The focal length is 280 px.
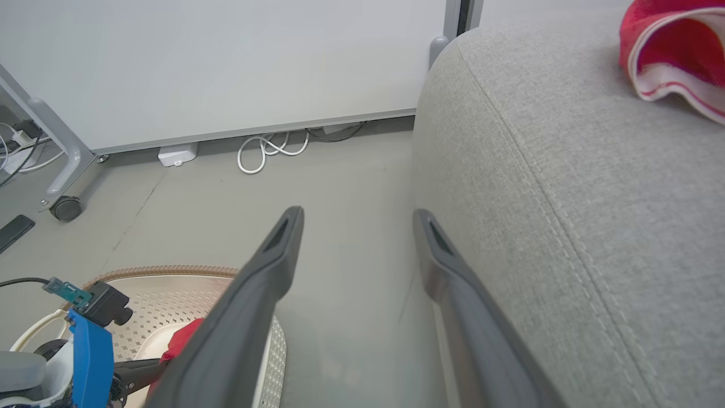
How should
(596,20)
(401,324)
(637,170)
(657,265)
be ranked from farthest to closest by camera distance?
(401,324), (596,20), (637,170), (657,265)

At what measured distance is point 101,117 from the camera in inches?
25.65

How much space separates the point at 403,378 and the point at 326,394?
110 mm

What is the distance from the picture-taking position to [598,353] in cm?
10.7

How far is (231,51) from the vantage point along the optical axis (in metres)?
0.566

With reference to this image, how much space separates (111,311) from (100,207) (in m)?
0.605

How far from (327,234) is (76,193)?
73.2 cm

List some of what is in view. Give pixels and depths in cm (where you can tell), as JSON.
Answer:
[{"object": "wheeled metal frame leg", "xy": [62, 206], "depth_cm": 63.2}, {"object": "striped red jersey", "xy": [673, 51]}, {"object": "seat", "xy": [567, 198], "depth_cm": 14.4}]

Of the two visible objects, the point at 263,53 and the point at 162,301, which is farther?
the point at 263,53

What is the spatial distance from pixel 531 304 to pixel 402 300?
335 millimetres

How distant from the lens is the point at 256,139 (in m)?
0.802

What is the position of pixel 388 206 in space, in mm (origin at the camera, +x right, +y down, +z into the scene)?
(58, 11, 590)

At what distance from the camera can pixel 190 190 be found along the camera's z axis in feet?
2.242

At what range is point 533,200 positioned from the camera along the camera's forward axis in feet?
0.513

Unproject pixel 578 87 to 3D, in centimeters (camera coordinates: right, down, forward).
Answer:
(15.1, -7.9, 18.6)

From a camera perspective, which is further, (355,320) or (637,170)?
(355,320)

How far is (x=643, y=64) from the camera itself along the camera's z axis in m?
0.159

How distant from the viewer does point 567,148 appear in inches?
6.29
